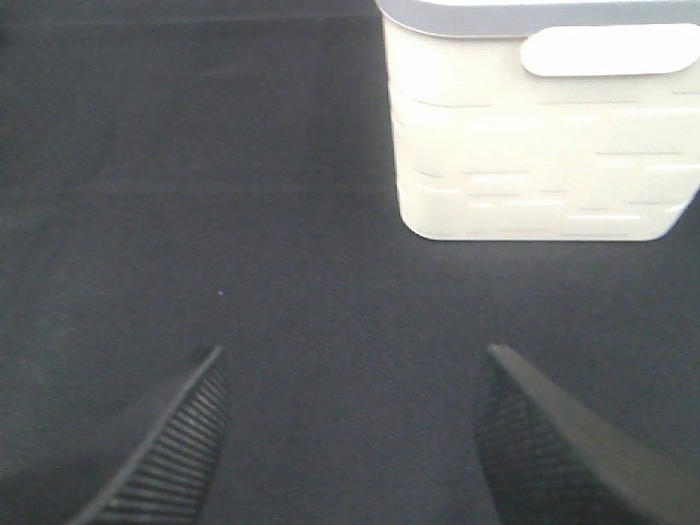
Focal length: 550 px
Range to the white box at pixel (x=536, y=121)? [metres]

0.338 metres

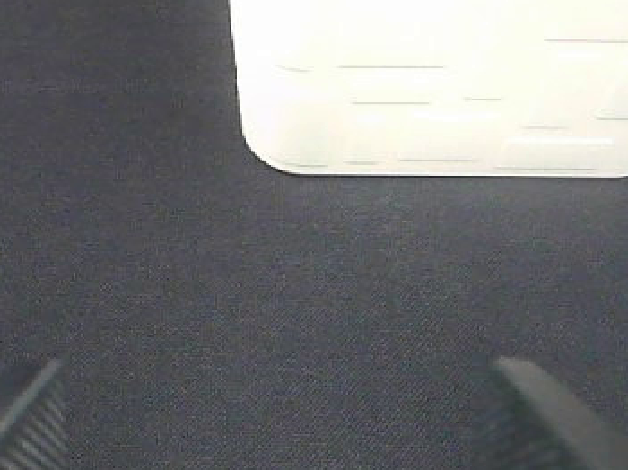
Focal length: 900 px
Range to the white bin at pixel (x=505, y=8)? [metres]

0.356 metres

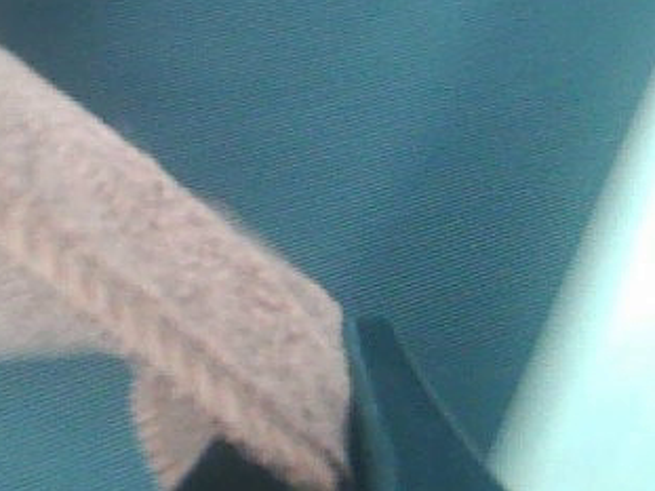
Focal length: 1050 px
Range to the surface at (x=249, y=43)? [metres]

0.427 metres

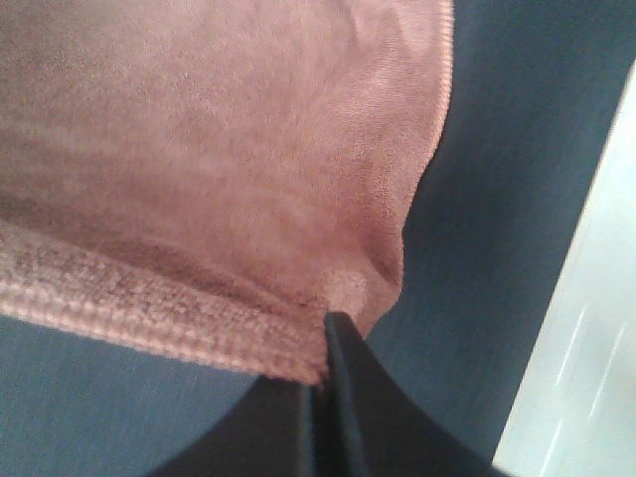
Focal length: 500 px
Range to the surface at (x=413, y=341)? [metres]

0.282 metres

